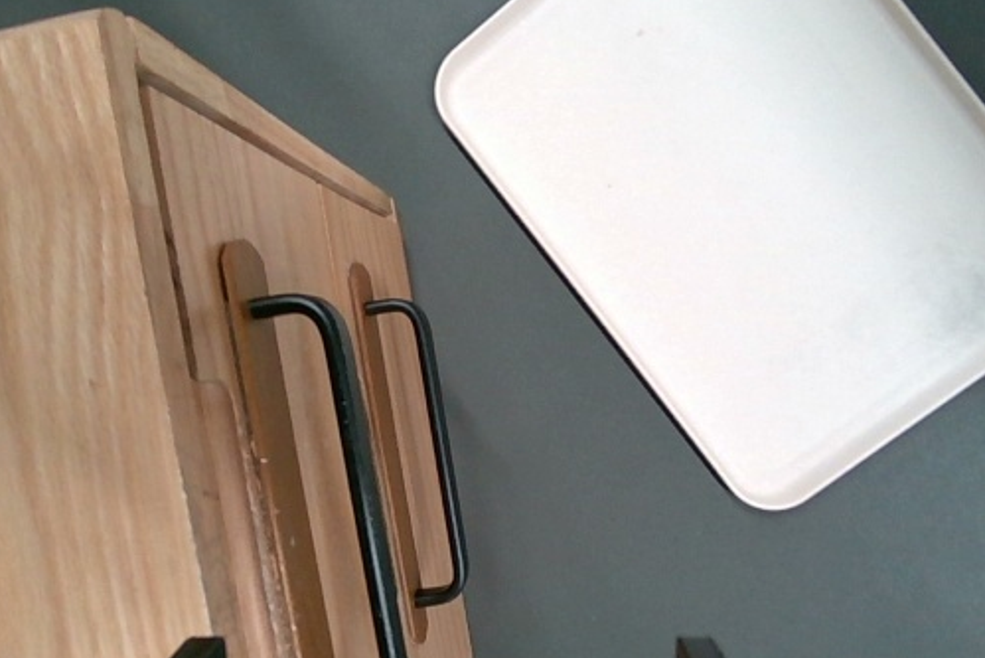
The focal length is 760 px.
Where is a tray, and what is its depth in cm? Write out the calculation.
Location: (768, 192)
Edge pixels: (591, 309), (933, 42)
Apparent size = √((933 − 591)² + (309 − 42)²) = 434 px
True size ≈ 26.9 cm
Distance from the camera = focal length × true size ÷ apparent size = 760 × 26.9 ÷ 434 = 47.1 cm
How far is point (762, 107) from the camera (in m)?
0.49
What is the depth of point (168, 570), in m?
0.21
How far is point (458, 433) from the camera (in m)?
0.54
